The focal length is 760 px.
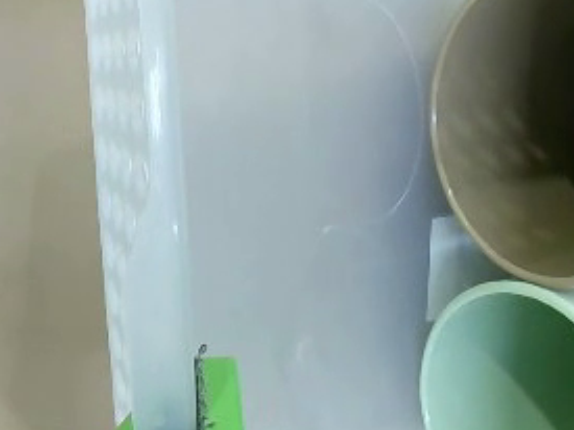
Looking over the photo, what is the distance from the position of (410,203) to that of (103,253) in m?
0.106

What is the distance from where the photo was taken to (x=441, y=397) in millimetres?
244

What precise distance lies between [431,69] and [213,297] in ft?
0.347

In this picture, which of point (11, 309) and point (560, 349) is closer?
point (11, 309)

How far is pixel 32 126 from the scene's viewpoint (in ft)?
0.719

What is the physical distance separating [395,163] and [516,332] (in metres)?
0.070

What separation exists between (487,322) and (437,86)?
0.077m

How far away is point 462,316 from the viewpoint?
0.768 feet

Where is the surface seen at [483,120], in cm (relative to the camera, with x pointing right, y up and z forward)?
(6.4, 3.0, 23.8)

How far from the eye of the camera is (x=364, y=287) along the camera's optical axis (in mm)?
262

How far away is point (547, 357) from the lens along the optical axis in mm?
251

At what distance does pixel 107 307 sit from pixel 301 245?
0.218 ft

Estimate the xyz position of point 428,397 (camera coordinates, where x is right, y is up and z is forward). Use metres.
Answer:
(0.048, -0.060, 0.244)

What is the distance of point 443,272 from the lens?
27.1 centimetres

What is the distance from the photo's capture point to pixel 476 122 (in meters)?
0.237

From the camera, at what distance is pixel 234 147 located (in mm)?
234

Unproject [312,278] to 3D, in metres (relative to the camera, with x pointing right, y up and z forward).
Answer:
(0.009, -0.021, 0.255)

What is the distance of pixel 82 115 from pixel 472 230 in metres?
0.125

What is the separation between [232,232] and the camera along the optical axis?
0.240 m
